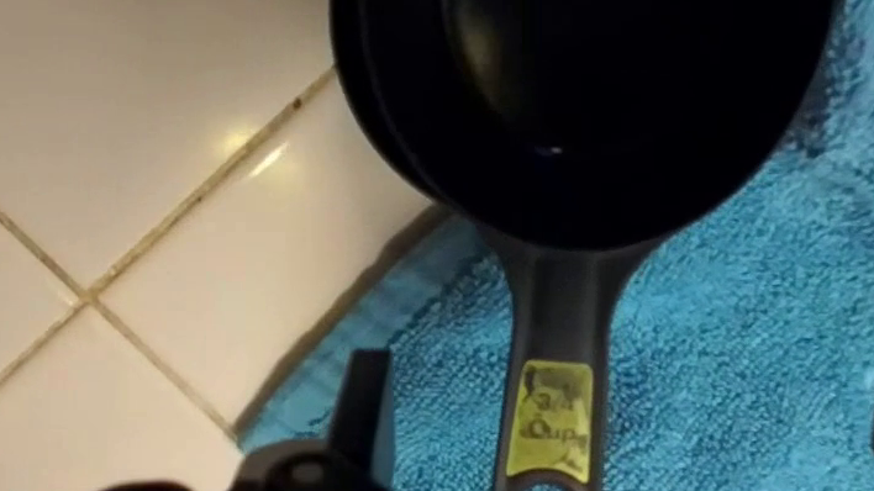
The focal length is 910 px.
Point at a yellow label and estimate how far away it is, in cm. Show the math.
Location: (552, 420)
Opposite edges: (547, 472), (558, 361)
Size in pixels = √((558 − 547)² + (472 − 361)²) = 112 px
Real size ≈ 2.4 cm
Distance from the camera = focal length × real size / size in pixels = 910 × 2.4 / 112 = 19.5 cm
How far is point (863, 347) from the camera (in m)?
0.235
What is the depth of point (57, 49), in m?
0.210
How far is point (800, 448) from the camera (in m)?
0.240
